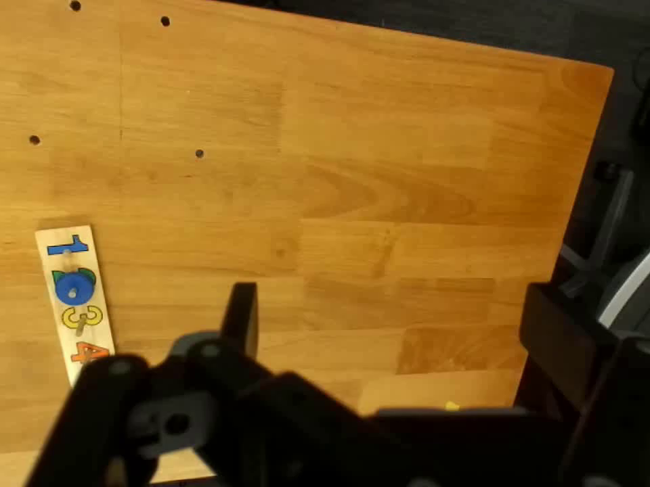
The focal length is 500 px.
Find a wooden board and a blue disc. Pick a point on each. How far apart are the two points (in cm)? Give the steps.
Wooden board: pixel (67, 244), depth ≈ 53.0 cm
Blue disc: pixel (76, 288), depth ≈ 54.7 cm
Gap across the image ≈ 4.8 cm
Depth gap = 54.7 − 53.0 = 1.7 cm
Distance = √(gap across the image² + depth gap²) = √(4.8² + 1.7²) = 5.1 cm
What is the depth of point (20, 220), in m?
0.512
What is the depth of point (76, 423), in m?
0.089
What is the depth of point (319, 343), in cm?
65.6
